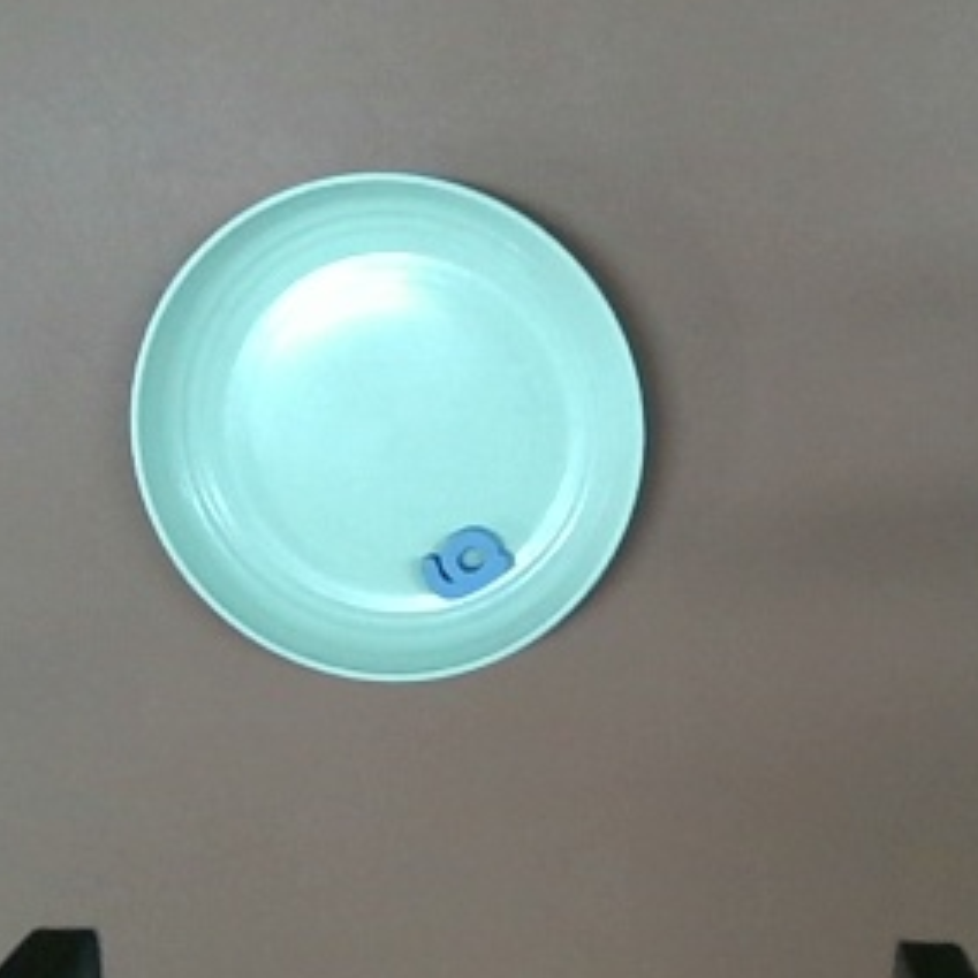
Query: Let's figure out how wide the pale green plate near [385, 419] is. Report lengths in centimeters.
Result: 19.8
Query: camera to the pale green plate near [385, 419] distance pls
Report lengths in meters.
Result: 0.539
